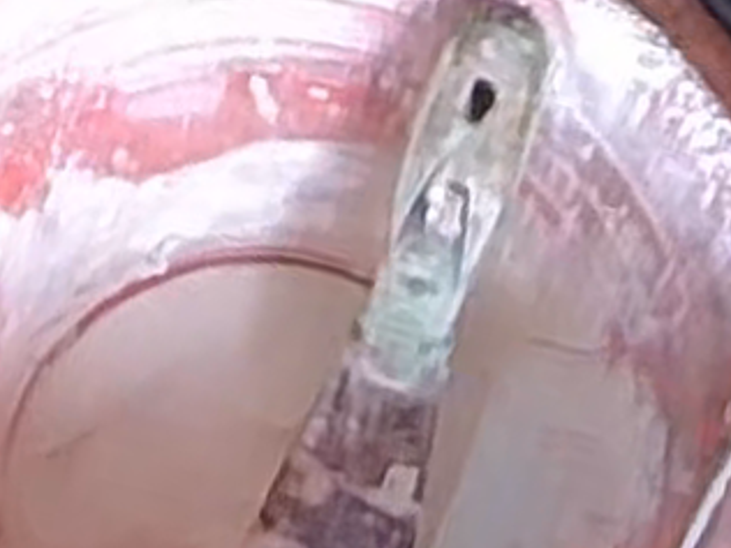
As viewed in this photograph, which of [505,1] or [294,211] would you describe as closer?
[505,1]

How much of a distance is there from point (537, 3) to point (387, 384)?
11.3 cm

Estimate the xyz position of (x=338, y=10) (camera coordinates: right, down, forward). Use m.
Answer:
(-0.007, -0.070, 0.462)

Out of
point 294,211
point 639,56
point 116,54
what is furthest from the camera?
point 294,211

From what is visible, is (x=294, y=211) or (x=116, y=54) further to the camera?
(x=294, y=211)

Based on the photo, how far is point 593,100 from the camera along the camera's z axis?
0.439m

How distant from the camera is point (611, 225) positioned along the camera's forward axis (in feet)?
1.507

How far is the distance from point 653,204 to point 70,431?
21.0 centimetres

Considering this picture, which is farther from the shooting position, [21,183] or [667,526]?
[21,183]

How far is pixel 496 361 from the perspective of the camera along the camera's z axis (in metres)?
0.525

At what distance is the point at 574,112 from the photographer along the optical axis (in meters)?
0.449

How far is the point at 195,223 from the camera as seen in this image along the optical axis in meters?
0.535

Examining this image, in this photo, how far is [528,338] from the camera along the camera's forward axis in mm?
513

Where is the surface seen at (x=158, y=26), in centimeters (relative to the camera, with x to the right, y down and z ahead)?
(-5.5, -6.6, 46.4)

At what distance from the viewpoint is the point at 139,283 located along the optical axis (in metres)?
0.556

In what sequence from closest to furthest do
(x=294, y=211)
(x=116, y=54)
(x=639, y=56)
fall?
(x=639, y=56) < (x=116, y=54) < (x=294, y=211)

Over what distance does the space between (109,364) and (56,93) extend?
104mm

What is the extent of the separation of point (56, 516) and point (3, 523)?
0.057 feet

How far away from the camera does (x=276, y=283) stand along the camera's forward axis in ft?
1.844

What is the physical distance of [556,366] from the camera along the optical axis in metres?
0.504

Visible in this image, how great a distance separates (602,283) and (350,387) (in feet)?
0.247

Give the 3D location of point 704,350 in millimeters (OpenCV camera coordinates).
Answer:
(82, 19, 426)
